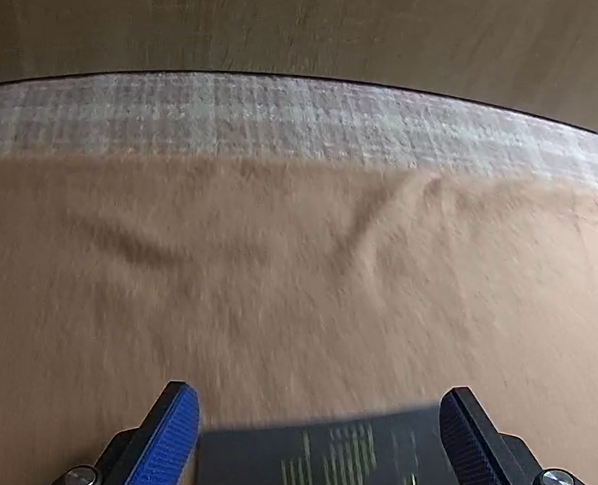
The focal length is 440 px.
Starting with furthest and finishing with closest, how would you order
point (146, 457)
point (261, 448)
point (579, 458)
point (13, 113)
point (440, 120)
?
point (440, 120), point (13, 113), point (579, 458), point (261, 448), point (146, 457)

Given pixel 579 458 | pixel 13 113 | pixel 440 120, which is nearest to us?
pixel 579 458

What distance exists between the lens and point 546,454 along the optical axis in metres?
0.153

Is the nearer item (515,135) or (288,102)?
(288,102)

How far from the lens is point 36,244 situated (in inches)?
5.87

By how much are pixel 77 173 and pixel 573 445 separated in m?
0.248

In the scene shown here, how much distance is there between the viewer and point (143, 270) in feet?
0.506

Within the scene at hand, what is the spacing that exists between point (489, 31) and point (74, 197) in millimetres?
220

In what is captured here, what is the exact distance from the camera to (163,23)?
0.181 metres

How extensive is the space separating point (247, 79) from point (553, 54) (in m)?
0.181

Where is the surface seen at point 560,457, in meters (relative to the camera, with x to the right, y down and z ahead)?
(0.116, 0.094, 0.153)

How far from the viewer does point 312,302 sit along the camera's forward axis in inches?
6.41

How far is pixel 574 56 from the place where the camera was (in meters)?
0.218

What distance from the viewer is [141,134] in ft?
0.601

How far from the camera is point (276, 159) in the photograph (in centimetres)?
18.8

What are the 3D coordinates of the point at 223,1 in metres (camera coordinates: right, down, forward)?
(-0.035, -0.111, 0.178)

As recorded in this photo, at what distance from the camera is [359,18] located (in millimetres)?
195

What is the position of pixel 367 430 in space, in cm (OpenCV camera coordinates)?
(2.4, 6.5, 14.2)

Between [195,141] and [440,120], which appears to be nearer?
[195,141]

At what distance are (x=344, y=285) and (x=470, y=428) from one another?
0.086 m

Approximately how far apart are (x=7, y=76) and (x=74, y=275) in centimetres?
12.3

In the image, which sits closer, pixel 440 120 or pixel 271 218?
pixel 271 218

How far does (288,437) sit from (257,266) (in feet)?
0.209
